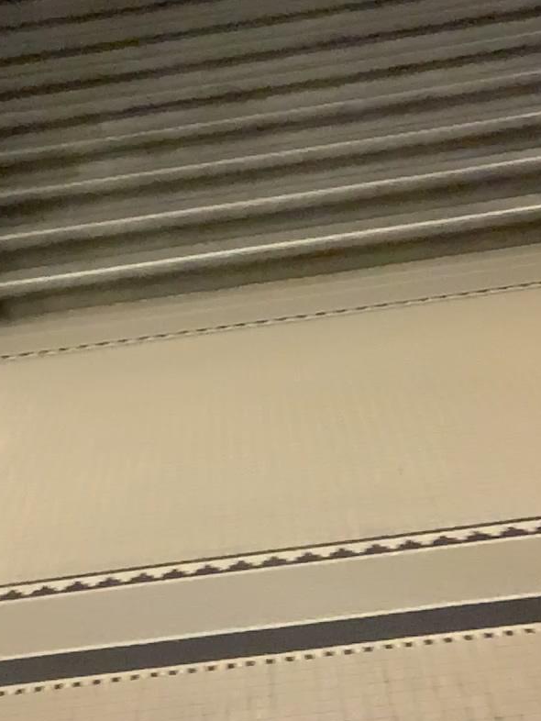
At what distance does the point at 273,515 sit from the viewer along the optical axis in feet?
12.2

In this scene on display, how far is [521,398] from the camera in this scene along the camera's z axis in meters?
4.33

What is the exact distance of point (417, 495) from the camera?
148 inches

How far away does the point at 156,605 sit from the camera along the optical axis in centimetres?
331
